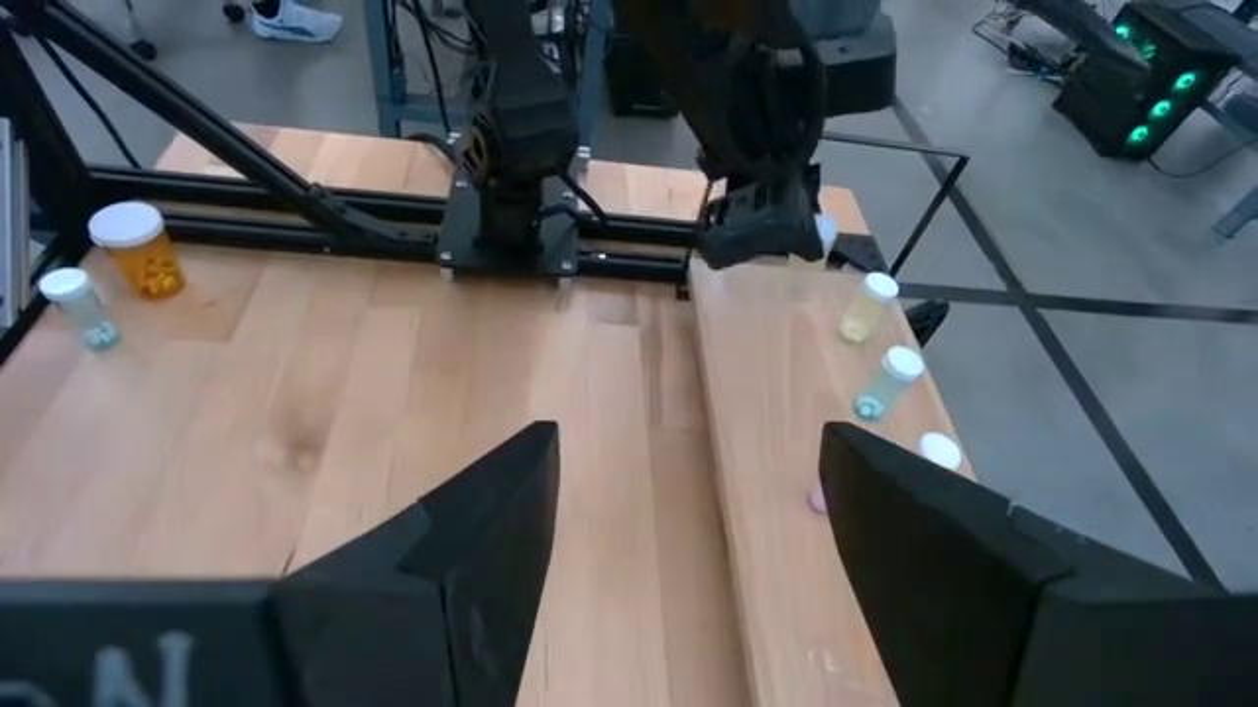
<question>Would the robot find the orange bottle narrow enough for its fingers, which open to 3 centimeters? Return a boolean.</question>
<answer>False</answer>
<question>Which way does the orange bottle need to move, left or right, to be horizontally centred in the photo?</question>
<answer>Right.</answer>
